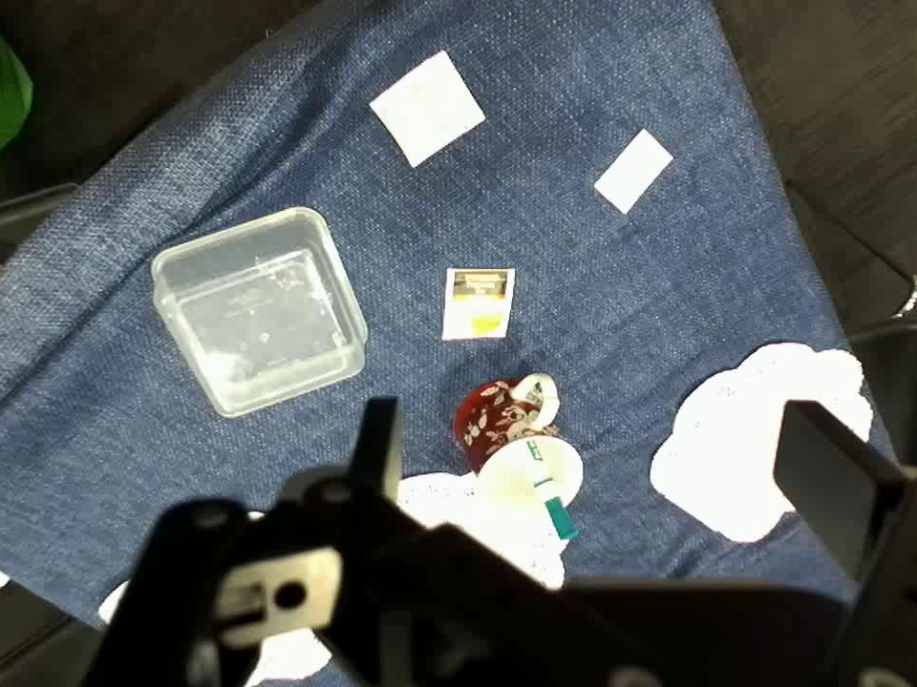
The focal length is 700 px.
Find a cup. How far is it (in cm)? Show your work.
Pixel: (522, 461)
Edge pixels: (478, 477), (571, 445)
Apparent span = √((571 - 478)² + (477 - 445)²) = 98 px
Actual span ≈ 8.1 cm
Distance from the camera = focal length · actual span / apparent span = 700 · 8.1 / 98 = 57.9 cm
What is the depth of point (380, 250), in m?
0.55
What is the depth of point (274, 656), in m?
0.75
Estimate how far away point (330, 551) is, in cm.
10.5
